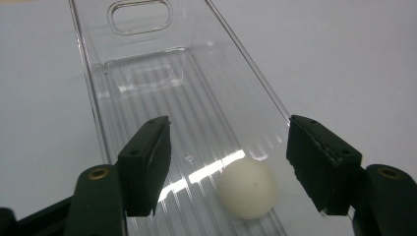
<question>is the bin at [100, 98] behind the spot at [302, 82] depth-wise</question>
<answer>No</answer>
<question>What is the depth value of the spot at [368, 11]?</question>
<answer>33.7 cm</answer>
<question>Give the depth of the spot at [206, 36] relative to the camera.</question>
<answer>25.6 cm</answer>
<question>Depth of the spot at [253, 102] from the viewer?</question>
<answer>21.8 cm</answer>
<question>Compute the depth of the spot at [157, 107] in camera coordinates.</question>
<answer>19.9 cm</answer>
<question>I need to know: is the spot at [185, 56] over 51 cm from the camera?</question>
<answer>No</answer>
